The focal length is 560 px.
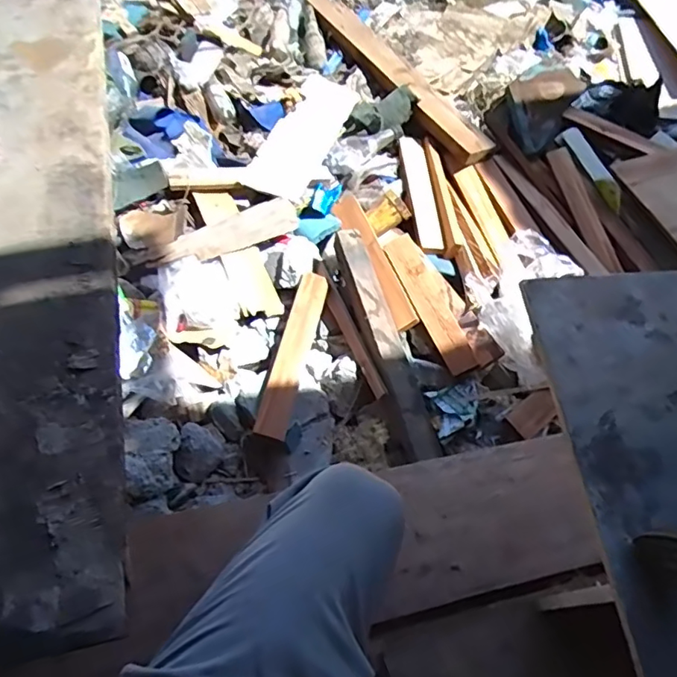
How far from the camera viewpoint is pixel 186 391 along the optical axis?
102.3 centimetres

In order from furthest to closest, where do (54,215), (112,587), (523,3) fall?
(523,3)
(54,215)
(112,587)

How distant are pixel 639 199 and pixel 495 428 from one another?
64.6cm

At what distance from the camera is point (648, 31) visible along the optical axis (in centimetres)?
162.0

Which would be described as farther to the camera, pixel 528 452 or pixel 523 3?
pixel 523 3

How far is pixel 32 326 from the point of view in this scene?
563 millimetres

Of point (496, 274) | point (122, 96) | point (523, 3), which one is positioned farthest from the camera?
point (523, 3)

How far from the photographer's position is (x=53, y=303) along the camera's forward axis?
1.920 ft

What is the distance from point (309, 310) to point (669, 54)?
1.331 m

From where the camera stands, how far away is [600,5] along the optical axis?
1.697m

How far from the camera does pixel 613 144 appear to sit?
139.0cm

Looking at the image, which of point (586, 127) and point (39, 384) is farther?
point (586, 127)

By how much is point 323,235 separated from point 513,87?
2.129 feet

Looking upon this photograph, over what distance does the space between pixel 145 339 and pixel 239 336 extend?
0.174 m

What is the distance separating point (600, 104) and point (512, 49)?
0.947 ft

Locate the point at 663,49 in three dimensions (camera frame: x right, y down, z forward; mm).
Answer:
(915, -812, 1564)

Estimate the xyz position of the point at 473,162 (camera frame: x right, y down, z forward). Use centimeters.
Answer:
(30.5, -39.8, 126.1)

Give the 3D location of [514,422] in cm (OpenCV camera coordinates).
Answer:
(31.6, 15.0, 99.8)

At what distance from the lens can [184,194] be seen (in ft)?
3.926

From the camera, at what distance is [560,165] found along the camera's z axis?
1.286 m

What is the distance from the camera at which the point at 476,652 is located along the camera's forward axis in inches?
29.87

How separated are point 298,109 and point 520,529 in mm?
1030

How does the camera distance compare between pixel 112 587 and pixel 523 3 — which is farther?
pixel 523 3
